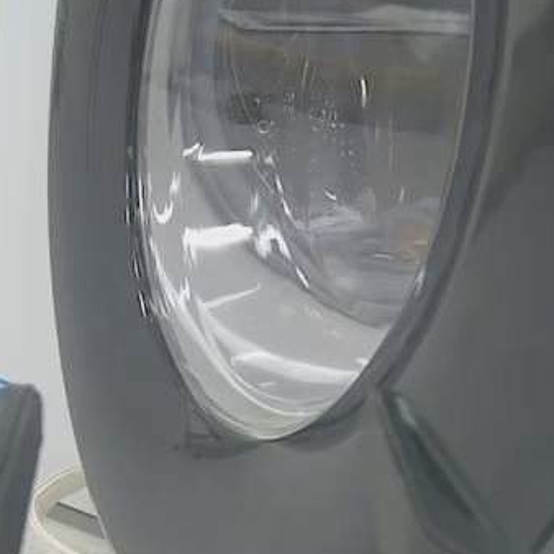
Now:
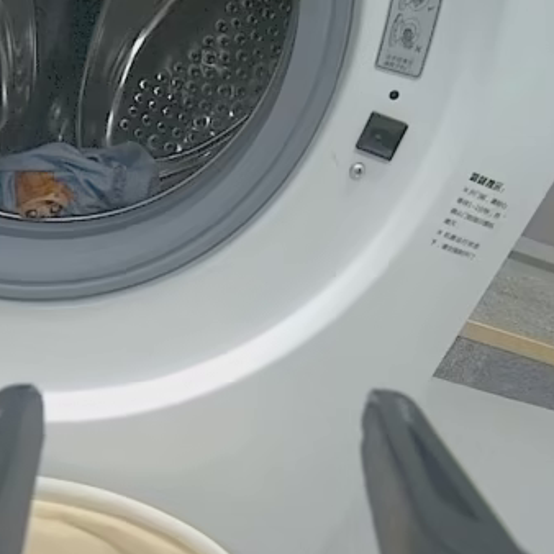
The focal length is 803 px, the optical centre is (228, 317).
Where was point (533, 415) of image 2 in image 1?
out of view
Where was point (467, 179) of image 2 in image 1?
out of view
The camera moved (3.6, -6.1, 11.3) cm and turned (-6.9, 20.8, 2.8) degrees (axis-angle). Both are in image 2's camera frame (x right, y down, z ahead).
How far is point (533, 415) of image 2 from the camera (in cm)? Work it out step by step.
Match in image 1: out of view, so can't triangulate
Depth ~ 122.5 cm
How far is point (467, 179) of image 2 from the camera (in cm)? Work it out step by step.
Match in image 1: out of view, so can't triangulate
Depth ~ 42.6 cm
